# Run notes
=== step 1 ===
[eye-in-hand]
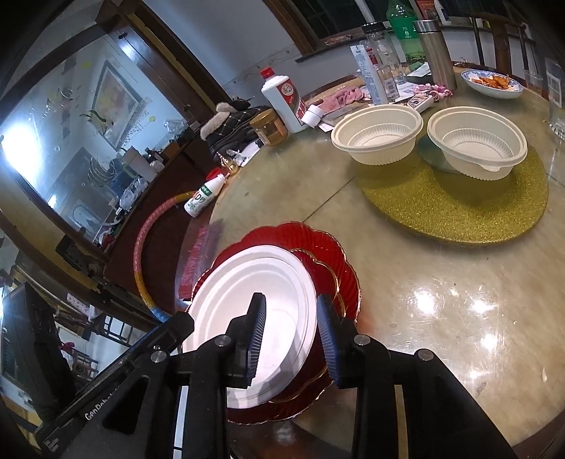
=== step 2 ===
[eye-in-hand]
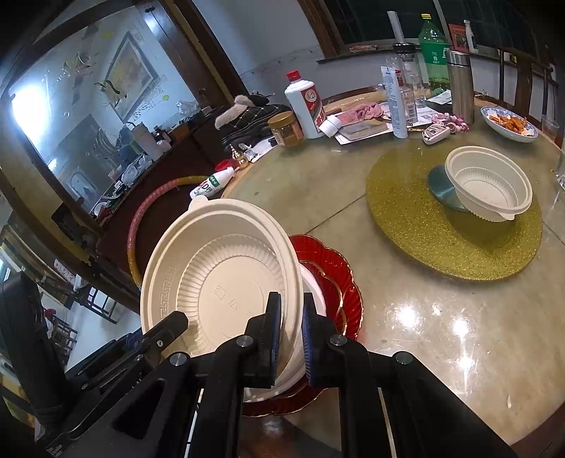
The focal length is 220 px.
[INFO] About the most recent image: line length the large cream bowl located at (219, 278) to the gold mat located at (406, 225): 0.243m.
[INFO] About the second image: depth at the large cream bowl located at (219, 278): 0.182m.
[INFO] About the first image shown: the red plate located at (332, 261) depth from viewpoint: 0.187m.
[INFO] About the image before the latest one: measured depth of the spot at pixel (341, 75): 1.211m.
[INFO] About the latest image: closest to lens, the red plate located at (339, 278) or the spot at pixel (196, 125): The red plate located at (339, 278).
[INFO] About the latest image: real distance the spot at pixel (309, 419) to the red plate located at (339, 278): 0.169m.
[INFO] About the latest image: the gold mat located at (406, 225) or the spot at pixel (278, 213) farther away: The spot at pixel (278, 213).
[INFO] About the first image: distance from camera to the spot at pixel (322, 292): 0.186m.
